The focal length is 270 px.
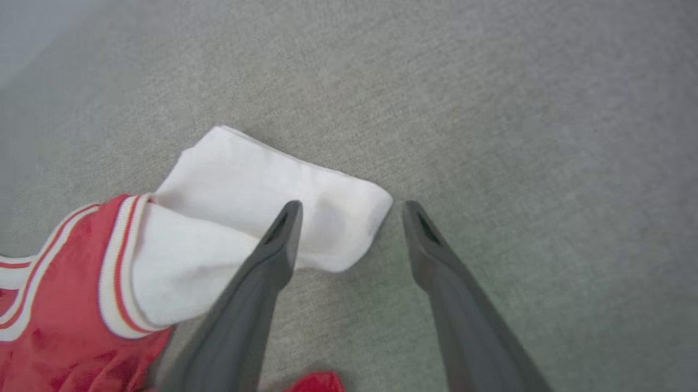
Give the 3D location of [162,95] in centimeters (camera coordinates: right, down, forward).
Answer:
(-11.6, -6.1, 16.3)

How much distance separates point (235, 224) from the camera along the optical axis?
0.397ft

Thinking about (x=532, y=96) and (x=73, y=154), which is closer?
(x=532, y=96)

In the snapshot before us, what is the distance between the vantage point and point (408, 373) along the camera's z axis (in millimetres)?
109

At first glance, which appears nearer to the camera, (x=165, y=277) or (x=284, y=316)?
(x=165, y=277)

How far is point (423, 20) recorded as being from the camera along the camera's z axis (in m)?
0.126

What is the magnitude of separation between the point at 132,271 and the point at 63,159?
15.9 cm

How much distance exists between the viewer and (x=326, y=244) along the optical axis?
117mm

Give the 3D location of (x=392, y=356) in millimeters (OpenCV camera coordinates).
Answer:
(19, 70, 111)

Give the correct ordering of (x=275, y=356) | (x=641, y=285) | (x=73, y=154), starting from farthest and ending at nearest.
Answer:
(x=73, y=154) > (x=275, y=356) > (x=641, y=285)

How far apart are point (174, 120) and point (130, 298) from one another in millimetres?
105

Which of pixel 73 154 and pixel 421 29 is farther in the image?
pixel 73 154

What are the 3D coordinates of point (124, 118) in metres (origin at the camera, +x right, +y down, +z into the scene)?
(-0.146, -0.048, 0.169)

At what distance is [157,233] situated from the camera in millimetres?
102

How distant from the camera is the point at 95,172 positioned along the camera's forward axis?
168 mm

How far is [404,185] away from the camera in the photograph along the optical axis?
0.117 m

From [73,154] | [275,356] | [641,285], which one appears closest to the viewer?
[641,285]

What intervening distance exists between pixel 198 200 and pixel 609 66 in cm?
18.6

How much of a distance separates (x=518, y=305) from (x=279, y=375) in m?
0.109

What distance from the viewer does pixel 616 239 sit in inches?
3.78

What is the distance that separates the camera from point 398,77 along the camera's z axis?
0.125m

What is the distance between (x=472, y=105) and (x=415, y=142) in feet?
0.094

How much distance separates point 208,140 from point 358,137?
7.0 cm
